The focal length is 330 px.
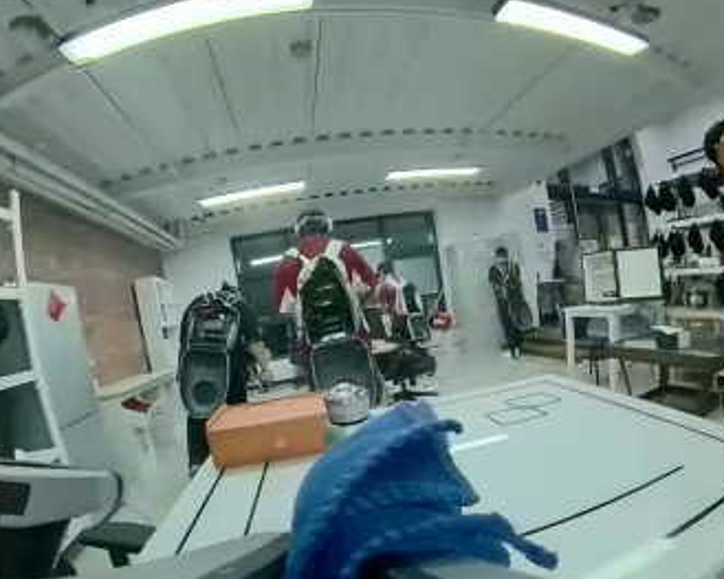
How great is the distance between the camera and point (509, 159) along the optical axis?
4.48 meters

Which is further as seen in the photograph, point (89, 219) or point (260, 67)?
point (89, 219)

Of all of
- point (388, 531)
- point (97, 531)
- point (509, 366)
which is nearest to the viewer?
point (388, 531)

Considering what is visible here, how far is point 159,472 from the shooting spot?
212.7cm

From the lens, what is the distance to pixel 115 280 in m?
3.35

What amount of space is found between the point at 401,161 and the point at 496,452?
4.45 m

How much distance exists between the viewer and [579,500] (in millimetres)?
280

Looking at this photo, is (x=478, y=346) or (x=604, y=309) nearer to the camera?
(x=604, y=309)

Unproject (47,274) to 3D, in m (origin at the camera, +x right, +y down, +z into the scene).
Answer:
(-2.626, -0.279, 2.164)

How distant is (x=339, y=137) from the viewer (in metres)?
3.67

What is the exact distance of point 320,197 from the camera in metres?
4.86

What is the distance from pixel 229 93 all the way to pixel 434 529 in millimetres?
3168

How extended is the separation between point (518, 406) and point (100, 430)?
7.829 feet

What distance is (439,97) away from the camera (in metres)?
3.16

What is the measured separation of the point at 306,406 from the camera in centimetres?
57.0

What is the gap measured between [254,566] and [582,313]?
11.125ft

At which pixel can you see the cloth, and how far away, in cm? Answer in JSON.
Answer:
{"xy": [366, 536], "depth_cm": 6.5}

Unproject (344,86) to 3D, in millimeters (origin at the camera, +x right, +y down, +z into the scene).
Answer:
(-123, -1768, 2800)
